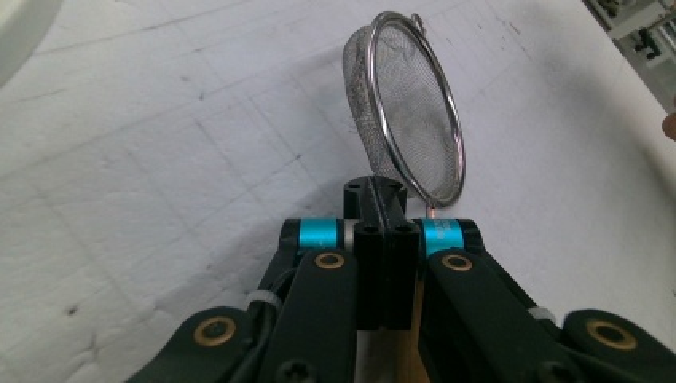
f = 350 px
Operator: Depth comparison between the point at (x=456, y=74) and the point at (x=636, y=133): which is farther? Use a full sentence.
Robot: Of the two, the point at (x=456, y=74) and the point at (x=636, y=133), the farther is the point at (x=636, y=133).
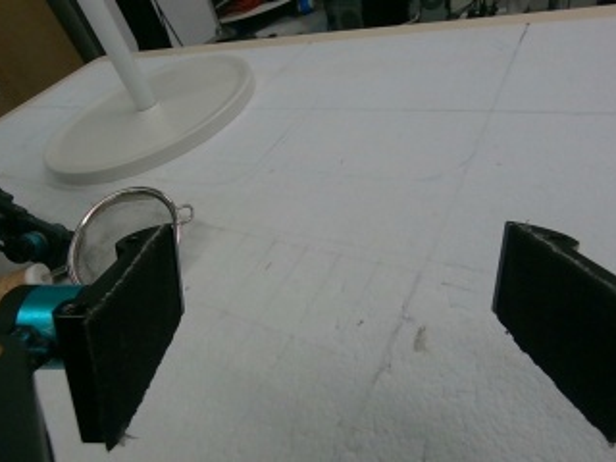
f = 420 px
Operator: Depth comparison between the point at (x=570, y=443) and the point at (x=418, y=274): which is farther? Use a full sentence.
Robot: Of the two, the point at (x=570, y=443) and the point at (x=418, y=274), the farther is the point at (x=418, y=274).
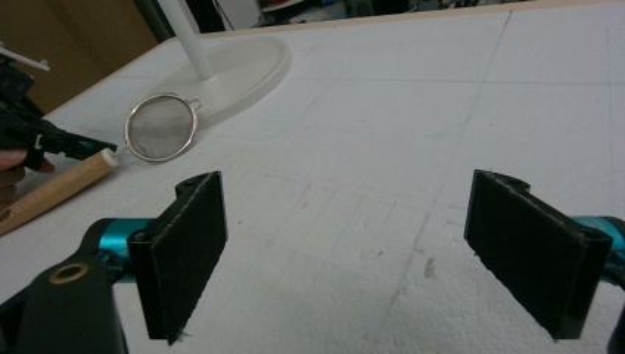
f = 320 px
Operator: Depth comparison between the point at (x=516, y=83) and the point at (x=535, y=118): which is farther? Use a full sentence.
Robot: Of the two, the point at (x=516, y=83) and the point at (x=535, y=118), the farther is the point at (x=516, y=83).
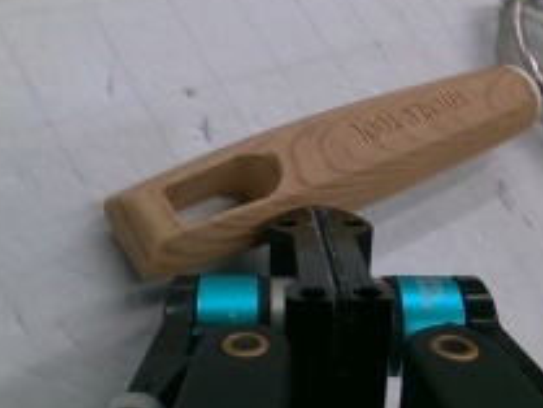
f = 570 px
Operator: Depth comparison between the point at (x=71, y=227) and the point at (x=380, y=11): which is farther? Use a full sentence.
Robot: Of the two, the point at (x=71, y=227) and the point at (x=380, y=11), the farther is the point at (x=380, y=11).
